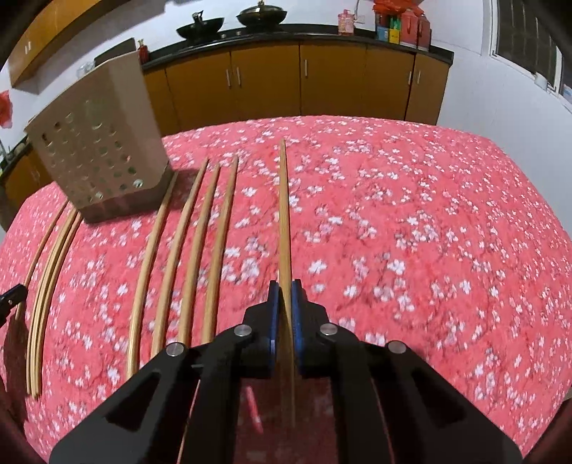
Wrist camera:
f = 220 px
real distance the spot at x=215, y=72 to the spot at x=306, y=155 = 1143mm.
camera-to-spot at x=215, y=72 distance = 939mm.
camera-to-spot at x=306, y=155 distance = 226mm.
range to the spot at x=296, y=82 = 1069mm.
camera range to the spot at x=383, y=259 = 142mm.
